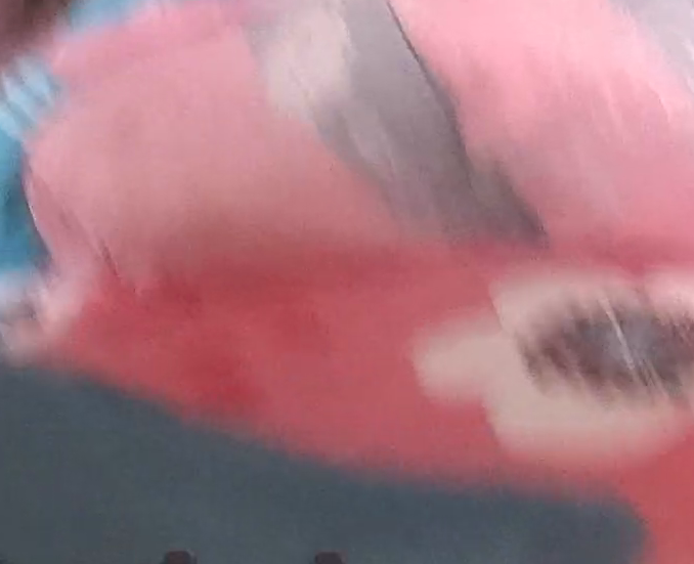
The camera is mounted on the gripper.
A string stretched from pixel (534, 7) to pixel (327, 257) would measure 269 mm.
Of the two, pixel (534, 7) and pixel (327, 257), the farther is pixel (327, 257).
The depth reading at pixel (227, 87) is 673 mm.
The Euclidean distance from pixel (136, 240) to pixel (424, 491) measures 460 mm.
